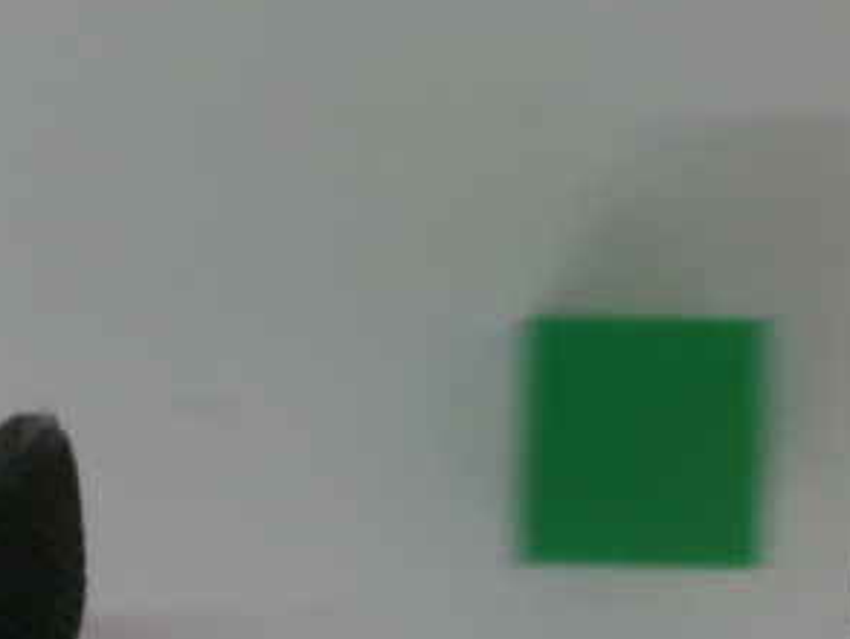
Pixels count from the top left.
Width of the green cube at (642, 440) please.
Around 48 mm.

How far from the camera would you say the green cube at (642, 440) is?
Around 271 mm.

